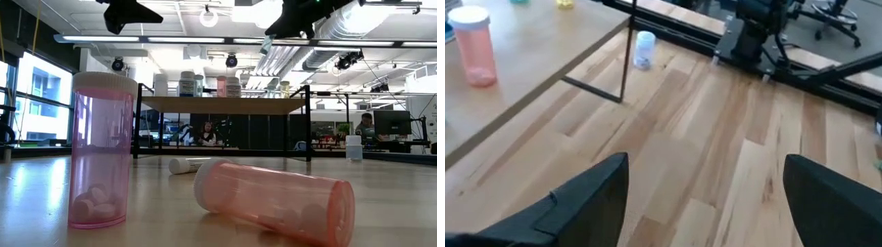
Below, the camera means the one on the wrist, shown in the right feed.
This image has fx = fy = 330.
How long is the pink vial at (474,46) in actual size (m)? Answer: 0.066
what depth is the pink vial at (474,46) at
(in m) Answer: 0.255
